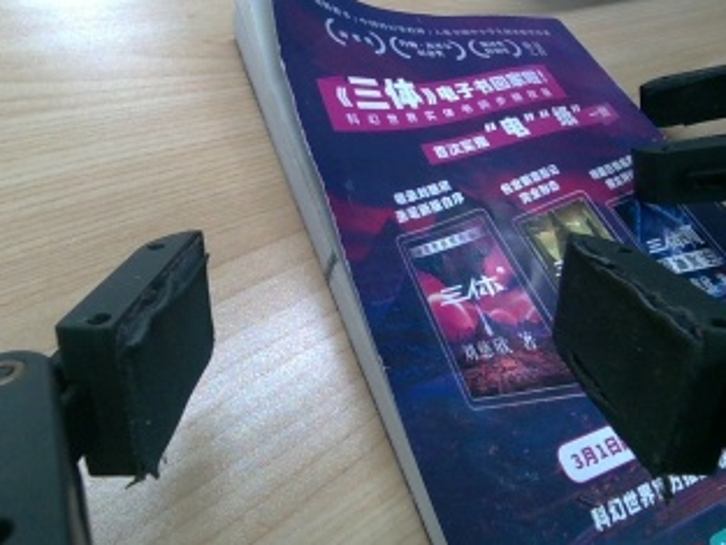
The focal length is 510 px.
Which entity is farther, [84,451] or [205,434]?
[205,434]

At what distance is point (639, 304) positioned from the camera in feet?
0.266

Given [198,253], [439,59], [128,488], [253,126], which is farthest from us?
[439,59]

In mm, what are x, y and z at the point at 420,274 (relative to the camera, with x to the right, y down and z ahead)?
(18, 1, 159)

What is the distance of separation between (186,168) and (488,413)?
0.127 meters

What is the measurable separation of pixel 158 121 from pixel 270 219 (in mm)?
59

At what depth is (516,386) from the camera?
14.7 cm

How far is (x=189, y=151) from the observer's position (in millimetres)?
179

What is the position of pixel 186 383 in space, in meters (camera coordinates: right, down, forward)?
(-0.032, 0.020, 0.091)

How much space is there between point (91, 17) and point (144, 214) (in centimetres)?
10.7

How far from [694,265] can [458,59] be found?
0.435 ft

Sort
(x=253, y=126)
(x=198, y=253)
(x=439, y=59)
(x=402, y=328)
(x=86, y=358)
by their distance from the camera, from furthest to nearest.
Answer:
(x=439, y=59) > (x=253, y=126) > (x=402, y=328) > (x=198, y=253) > (x=86, y=358)

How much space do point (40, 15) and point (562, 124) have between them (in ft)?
0.732

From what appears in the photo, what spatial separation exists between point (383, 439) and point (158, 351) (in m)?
0.080

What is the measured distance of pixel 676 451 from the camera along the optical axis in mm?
75

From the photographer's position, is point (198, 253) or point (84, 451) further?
point (198, 253)

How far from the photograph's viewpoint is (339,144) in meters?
0.172

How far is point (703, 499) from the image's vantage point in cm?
13.9

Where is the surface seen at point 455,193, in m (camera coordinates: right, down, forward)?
(0.034, -0.029, 0.184)

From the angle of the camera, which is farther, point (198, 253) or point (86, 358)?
point (198, 253)

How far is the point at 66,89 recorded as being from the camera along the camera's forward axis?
0.182 metres

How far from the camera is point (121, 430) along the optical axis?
0.072 m

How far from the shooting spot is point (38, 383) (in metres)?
0.064
